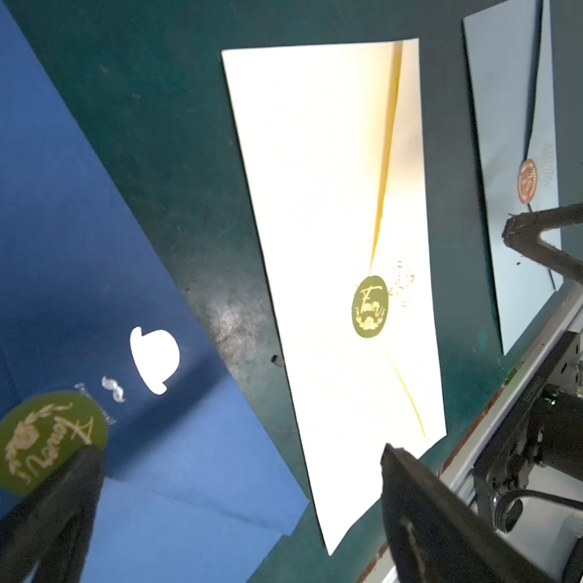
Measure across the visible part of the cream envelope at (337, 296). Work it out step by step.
Real span ≈ 22.2 cm
Edge pixels: (320, 46), (354, 522)
Span in the image = sqrt((354 - 320)^2 + (522 - 46)^2) = 477 px
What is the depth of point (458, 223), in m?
0.201
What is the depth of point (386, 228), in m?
0.166
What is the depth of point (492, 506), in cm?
25.6
